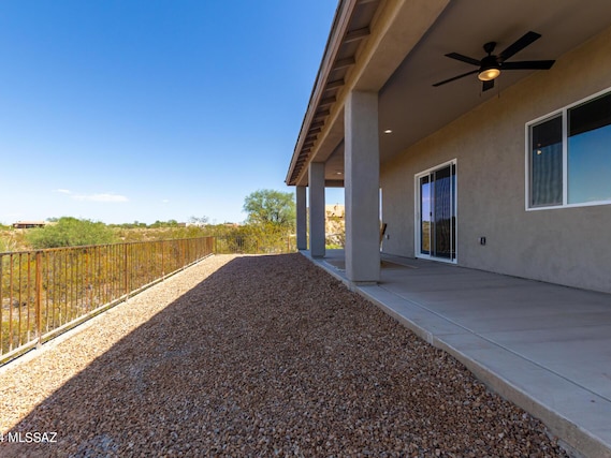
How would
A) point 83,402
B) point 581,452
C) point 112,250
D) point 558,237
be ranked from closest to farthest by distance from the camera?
point 581,452 → point 83,402 → point 558,237 → point 112,250

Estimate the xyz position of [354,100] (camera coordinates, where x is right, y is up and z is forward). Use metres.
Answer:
(0.67, 1.74, 4.04)

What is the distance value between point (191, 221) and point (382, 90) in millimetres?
18449

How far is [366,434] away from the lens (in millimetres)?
1405

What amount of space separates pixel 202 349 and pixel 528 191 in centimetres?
476

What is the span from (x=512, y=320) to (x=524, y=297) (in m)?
1.00

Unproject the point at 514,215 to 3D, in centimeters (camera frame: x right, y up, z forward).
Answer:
(321, 22, 458)

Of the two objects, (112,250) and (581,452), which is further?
(112,250)

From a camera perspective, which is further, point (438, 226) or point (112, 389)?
point (438, 226)

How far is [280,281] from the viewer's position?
5.35m

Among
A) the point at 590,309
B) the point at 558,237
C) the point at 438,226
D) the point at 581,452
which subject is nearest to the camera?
the point at 581,452

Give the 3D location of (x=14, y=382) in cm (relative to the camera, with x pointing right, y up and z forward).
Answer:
(-223, -118, 234)

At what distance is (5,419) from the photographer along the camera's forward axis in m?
1.88

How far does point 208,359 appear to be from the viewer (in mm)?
2403

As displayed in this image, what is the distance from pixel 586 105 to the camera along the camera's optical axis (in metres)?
3.56

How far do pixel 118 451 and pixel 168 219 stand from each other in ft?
105

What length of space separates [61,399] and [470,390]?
259cm

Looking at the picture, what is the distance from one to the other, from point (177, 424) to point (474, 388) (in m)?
1.62

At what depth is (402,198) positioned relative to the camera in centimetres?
841

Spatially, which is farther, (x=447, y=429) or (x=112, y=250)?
(x=112, y=250)

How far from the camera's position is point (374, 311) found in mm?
3222

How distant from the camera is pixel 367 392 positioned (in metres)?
1.76

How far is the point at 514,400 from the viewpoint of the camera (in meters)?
1.46
